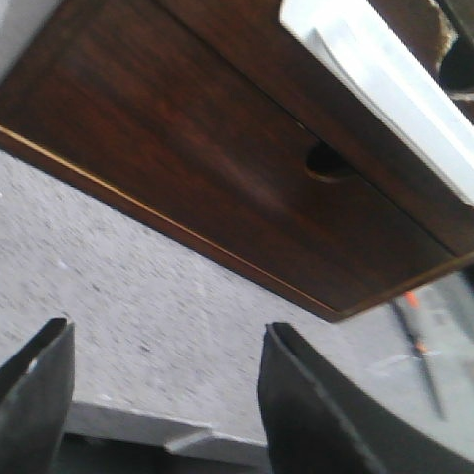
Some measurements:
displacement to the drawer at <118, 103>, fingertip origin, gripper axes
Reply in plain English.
In the end effector's own frame, reaching the drawer at <118, 103> takes a move of 1.0 inches to the left, 1.5 inches up and 5.9 inches forward.

